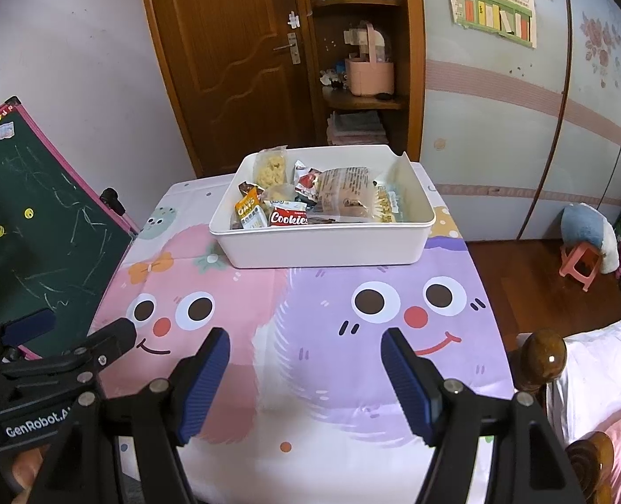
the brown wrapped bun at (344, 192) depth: 394 millimeters.
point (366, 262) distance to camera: 385 millimeters.
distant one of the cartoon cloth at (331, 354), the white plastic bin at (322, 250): The white plastic bin.
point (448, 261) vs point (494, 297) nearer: Point (448, 261).
